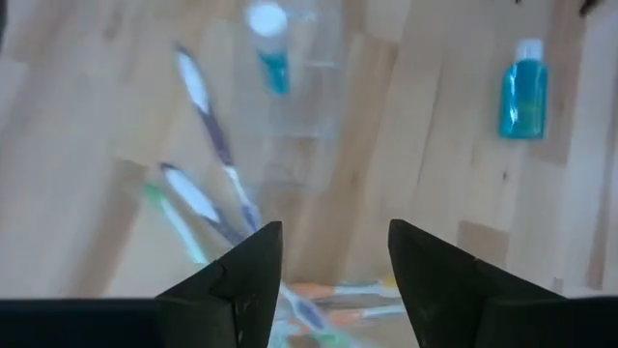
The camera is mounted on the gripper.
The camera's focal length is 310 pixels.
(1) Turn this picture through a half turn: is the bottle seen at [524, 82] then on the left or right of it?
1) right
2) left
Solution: 2)
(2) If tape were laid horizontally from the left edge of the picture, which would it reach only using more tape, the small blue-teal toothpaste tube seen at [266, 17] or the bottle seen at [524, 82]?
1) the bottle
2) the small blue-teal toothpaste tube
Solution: 1)
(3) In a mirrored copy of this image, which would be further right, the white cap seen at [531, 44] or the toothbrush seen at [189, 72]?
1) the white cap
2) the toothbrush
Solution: 2)
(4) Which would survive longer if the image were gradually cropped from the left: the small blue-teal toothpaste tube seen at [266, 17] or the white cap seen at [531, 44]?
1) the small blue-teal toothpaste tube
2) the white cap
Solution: 2)
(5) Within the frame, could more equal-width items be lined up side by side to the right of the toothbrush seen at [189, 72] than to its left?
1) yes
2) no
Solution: 1)
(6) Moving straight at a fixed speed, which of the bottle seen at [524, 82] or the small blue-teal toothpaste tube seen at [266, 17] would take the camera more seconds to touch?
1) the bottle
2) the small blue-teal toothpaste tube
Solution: 1)
